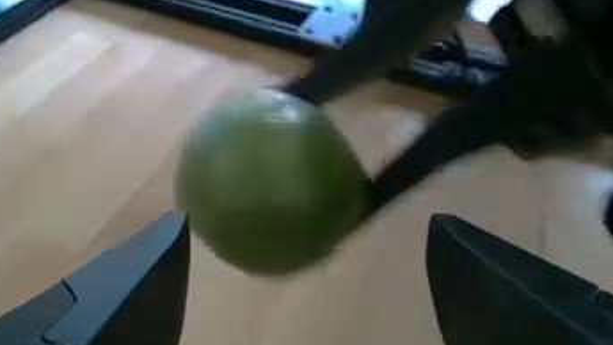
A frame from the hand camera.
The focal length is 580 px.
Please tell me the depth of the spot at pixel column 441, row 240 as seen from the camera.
The spot at pixel column 441, row 240 sits about 0.106 m away.
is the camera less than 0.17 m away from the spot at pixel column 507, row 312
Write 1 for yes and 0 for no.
1
